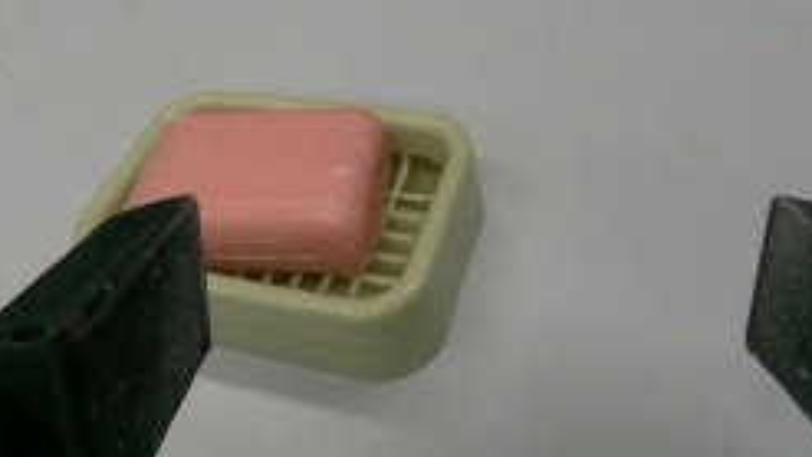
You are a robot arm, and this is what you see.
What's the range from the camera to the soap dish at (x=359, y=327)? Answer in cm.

Roughly 19.9 centimeters.

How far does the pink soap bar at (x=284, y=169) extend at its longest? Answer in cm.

About 7.8 centimeters.

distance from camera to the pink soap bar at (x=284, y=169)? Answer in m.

About 0.218 meters.

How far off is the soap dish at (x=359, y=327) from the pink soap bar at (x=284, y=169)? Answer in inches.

About 2.1 inches, straight-line.

